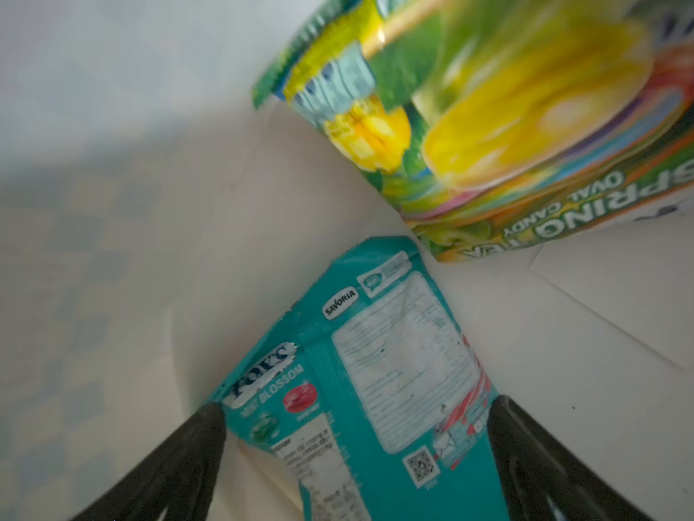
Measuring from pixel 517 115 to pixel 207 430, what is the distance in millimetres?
115

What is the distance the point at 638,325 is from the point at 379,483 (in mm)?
135

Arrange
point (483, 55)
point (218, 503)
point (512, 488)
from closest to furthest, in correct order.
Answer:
point (483, 55) < point (512, 488) < point (218, 503)

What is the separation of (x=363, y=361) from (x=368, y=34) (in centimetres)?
12.4

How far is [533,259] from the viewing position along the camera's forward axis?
13.8 cm

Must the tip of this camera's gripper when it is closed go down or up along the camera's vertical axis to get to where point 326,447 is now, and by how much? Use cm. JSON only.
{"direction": "down", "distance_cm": 3.6}

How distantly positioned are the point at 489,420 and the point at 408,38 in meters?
0.111

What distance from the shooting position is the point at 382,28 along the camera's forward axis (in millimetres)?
65

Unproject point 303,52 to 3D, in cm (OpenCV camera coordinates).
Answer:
(-1.2, -5.3, 7.9)

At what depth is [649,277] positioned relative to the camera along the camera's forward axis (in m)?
0.124

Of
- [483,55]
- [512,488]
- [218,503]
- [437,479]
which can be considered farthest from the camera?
[218,503]

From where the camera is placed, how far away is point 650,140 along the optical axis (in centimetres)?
7.4

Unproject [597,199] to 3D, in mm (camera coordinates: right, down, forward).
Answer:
(79, -18, 89)

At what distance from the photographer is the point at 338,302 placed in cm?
14.9

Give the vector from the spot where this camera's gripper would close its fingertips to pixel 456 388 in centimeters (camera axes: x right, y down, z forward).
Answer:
(4.8, 0.9, 4.2)

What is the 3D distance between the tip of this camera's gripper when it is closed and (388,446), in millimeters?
54

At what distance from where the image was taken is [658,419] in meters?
0.125

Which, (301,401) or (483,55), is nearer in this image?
(483,55)

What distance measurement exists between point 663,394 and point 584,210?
9.9cm

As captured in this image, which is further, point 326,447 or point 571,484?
point 326,447

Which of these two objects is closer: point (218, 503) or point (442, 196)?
point (442, 196)

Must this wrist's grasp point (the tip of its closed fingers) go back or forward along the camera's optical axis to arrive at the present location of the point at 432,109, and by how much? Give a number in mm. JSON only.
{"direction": "back", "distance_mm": 21}

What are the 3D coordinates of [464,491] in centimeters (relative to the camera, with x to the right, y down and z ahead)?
(5.3, 9.6, 13.2)

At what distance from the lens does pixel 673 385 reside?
0.124 m

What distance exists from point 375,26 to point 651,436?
0.611 feet

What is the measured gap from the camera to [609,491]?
0.205 ft

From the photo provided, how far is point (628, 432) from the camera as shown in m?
0.129
